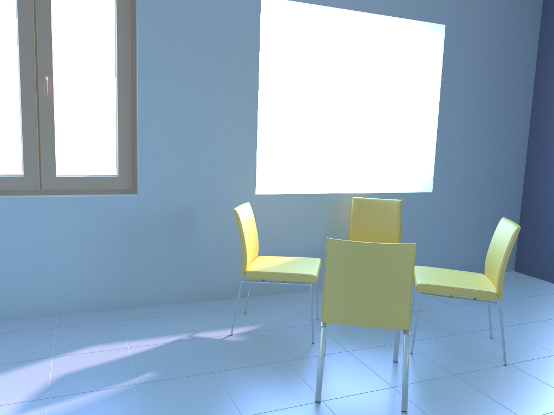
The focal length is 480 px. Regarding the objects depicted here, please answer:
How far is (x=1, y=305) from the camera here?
2720 millimetres

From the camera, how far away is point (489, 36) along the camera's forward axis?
377 cm

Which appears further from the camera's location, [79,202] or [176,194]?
[176,194]

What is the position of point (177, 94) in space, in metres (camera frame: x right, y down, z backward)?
(-0.61, -0.69, -2.92)

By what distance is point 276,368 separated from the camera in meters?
2.28

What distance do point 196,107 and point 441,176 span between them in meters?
2.01

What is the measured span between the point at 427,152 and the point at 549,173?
1.04 m

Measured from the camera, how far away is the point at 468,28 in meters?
3.68

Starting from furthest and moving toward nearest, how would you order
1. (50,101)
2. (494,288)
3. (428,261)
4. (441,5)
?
(428,261) → (441,5) → (50,101) → (494,288)

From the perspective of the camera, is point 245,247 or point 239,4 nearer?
point 245,247

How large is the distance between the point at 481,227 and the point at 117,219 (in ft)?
9.53

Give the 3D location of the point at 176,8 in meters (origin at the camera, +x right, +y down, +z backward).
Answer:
(-0.60, -1.18, -2.85)

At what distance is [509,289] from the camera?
369cm

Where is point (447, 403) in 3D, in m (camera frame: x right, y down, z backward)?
(0.72, 0.83, -2.02)

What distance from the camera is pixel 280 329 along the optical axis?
2.76 meters

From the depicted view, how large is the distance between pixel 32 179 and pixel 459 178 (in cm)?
307

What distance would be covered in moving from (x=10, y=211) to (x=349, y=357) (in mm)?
2006

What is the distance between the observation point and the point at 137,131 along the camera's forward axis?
115 inches

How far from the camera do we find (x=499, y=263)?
94.7 inches

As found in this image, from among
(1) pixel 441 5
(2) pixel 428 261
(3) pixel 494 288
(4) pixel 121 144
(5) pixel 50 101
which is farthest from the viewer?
(2) pixel 428 261

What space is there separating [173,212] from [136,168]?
35 cm

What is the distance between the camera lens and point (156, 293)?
3.05 meters
